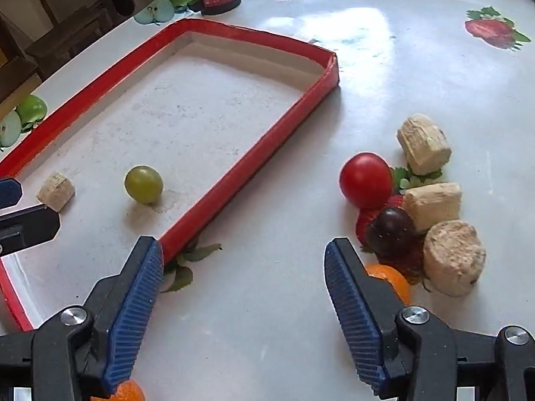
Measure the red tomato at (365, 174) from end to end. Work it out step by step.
Actual span ≈ 3.2 cm
Opposite edges: (365, 152), (365, 208)
Span in pixels = 208 - 152 = 56 px
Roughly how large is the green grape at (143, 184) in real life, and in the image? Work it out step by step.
Actual span ≈ 2.5 cm
Opposite edges: (132, 198), (155, 170)
Span in pixels = √((155 - 132)² + (198 - 170)²) = 36 px
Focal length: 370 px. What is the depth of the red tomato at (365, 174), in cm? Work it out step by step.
Distance = focal length · actual span / span in pixels = 370 · 3.2 / 56 = 21.1 cm
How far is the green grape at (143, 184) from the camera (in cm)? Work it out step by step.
Distance = focal length · actual span / span in pixels = 370 · 2.5 / 36 = 25.7 cm
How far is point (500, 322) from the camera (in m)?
0.140
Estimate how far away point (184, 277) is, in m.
0.210
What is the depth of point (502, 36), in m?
0.288
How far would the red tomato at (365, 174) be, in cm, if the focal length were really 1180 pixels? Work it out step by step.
Distance = focal length · actual span / span in pixels = 1180 · 3.2 / 56 = 67.4 cm
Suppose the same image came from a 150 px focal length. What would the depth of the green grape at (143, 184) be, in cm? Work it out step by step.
Distance = focal length · actual span / span in pixels = 150 · 2.5 / 36 = 10.4 cm
